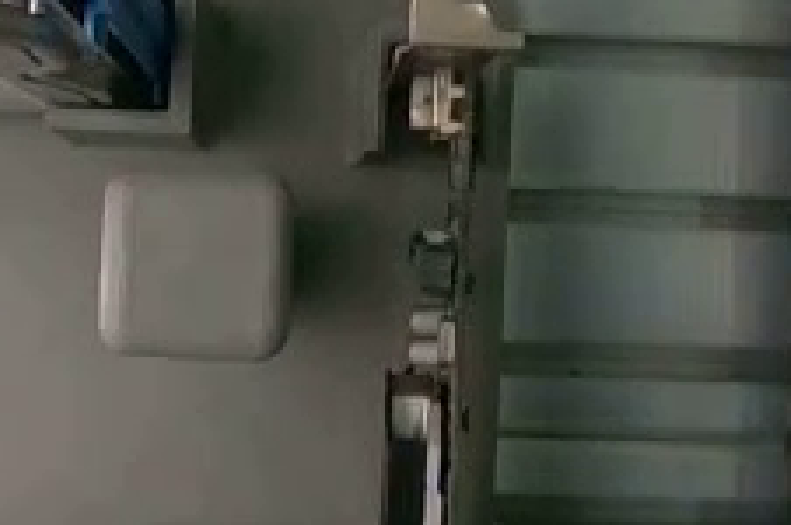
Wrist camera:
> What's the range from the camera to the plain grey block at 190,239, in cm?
21.0 cm
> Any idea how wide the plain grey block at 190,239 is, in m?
0.028 m
